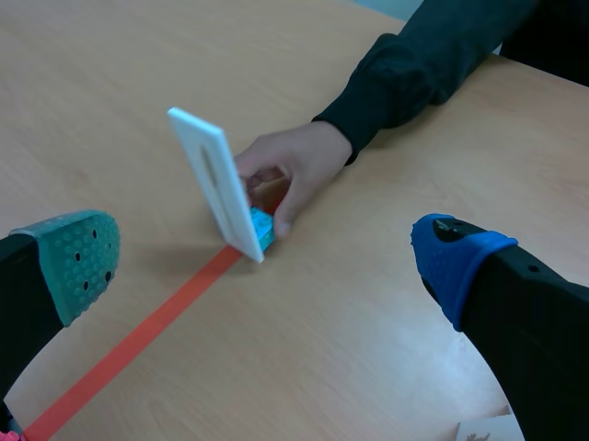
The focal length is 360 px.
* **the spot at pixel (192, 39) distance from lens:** 0.58 meters
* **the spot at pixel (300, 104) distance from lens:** 0.49 meters
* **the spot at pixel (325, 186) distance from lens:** 0.41 meters
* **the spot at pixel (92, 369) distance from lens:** 0.30 meters
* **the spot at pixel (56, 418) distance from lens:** 0.28 meters
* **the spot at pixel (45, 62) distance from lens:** 0.55 meters
